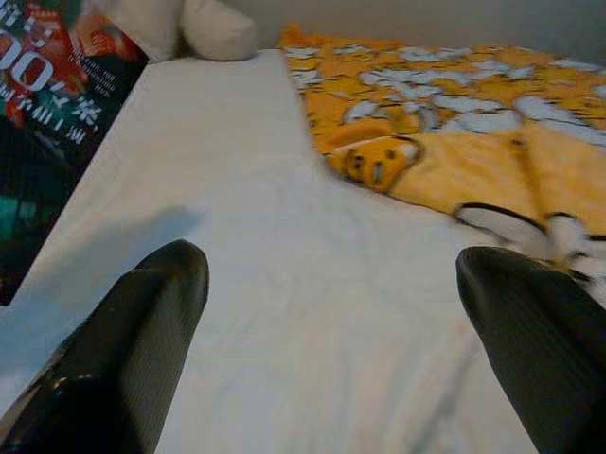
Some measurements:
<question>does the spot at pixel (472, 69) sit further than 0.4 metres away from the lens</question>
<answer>yes</answer>
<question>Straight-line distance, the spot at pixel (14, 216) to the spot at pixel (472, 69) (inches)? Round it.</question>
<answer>about 38 inches</answer>
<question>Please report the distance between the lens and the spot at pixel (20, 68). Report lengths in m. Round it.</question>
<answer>about 0.22 metres</answer>
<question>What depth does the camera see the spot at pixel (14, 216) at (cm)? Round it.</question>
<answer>about 22 centimetres</answer>
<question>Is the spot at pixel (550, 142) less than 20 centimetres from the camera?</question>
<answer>no</answer>
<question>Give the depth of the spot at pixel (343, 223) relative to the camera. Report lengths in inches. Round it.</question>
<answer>about 15 inches</answer>
